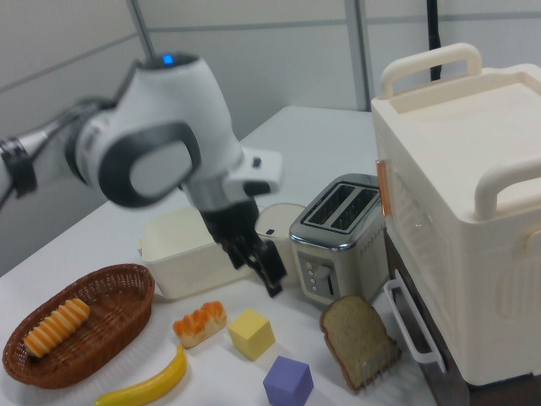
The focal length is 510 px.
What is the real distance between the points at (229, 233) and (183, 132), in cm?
16.7
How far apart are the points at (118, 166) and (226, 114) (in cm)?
14.2
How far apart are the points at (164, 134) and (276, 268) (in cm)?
25.9
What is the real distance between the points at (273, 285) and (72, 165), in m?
0.30
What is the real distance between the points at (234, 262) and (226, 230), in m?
0.14
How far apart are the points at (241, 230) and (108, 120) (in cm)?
21.5
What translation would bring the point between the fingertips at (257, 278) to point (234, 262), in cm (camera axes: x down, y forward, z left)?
-2.1, 2.1, 3.5
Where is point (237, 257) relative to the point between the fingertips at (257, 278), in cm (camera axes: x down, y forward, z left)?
-2.9, 2.2, 3.0
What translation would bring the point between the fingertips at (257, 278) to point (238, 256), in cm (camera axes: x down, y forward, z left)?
-3.0, 2.2, 2.9
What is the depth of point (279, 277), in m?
0.68
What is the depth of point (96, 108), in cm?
59.0
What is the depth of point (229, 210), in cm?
63.9
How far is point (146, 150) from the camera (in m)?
0.52
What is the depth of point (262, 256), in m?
0.65
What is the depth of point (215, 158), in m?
0.59
